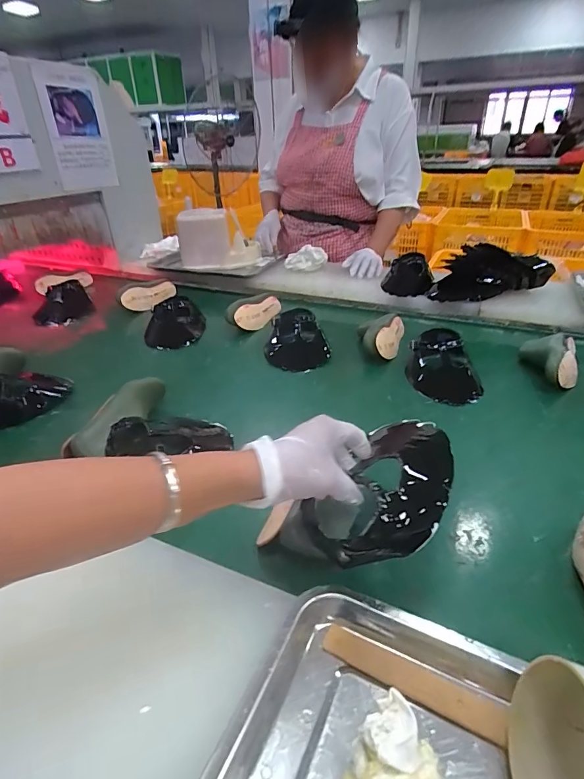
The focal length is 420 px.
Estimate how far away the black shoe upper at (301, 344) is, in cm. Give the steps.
Edges: (264, 348), (330, 348)
Real size ≈ 14.1 cm
Size in the image = 330 − 264 = 66 px
Depth = focal length × real size ÷ size in the image = 420 × 14.1 ÷ 66 = 89.7 cm
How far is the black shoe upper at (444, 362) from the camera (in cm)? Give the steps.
Edges: (405, 375), (477, 375)
Real size ≈ 13.4 cm
Size in the image = 477 − 405 = 72 px
Depth = focal length × real size ÷ size in the image = 420 × 13.4 ÷ 72 = 78.2 cm
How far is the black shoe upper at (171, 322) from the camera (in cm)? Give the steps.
Edges: (146, 327), (206, 327)
Real size ≈ 14.4 cm
Size in the image = 206 − 146 = 60 px
Depth = focal length × real size ÷ size in the image = 420 × 14.4 ÷ 60 = 100.8 cm
